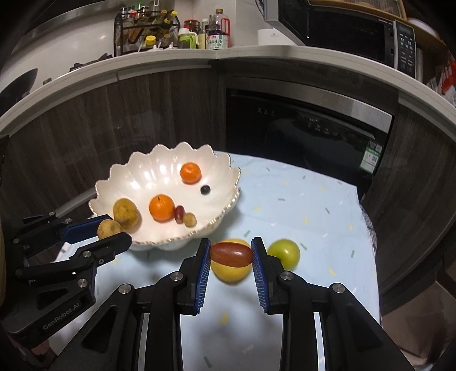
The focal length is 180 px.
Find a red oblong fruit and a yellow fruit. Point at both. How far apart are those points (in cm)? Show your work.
Red oblong fruit: pixel (231, 254), depth ~ 10.9 cm
Yellow fruit: pixel (108, 227), depth ~ 12.3 cm
Difference across the image ~ 10.6 cm
Depth difference = 12.3 - 10.9 = 1.4 cm
Straight-line distance = sqrt(difference across the image**2 + depth difference**2) = sqrt(10.6**2 + 1.4**2) = 10.7 cm
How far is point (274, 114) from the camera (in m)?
0.514
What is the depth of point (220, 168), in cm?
35.9
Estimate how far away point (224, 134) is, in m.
0.735
